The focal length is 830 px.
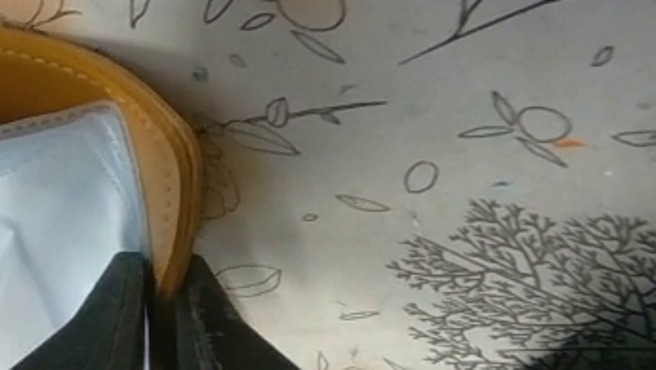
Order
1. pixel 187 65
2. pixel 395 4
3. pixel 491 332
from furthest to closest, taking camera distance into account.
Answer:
pixel 491 332 > pixel 187 65 > pixel 395 4

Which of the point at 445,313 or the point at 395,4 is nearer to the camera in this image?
the point at 395,4

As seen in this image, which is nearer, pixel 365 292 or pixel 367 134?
pixel 367 134

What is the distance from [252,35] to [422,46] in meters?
0.022

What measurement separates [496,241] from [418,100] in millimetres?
27

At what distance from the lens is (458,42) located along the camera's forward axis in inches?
3.84

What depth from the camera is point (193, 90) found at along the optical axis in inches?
4.73

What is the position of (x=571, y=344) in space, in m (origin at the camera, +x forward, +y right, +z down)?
(0.133, 0.035, 0.024)

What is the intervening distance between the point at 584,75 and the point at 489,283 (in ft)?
0.141

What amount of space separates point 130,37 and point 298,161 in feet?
0.101

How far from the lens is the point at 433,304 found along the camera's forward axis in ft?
0.457

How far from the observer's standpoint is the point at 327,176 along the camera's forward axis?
124 mm

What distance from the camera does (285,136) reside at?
120mm

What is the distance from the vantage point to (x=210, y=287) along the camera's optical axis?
0.390 ft

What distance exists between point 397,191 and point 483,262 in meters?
0.017

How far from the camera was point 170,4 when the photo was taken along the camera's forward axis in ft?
0.356

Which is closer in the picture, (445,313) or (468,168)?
(468,168)

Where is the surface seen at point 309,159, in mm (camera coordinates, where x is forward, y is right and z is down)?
(123, -3, -4)

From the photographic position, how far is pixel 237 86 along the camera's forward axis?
0.116 m

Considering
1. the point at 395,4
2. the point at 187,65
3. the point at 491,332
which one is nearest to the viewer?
the point at 395,4

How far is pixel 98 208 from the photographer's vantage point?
13.3 centimetres

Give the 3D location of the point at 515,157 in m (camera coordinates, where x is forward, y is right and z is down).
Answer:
(0.108, 0.022, -0.004)
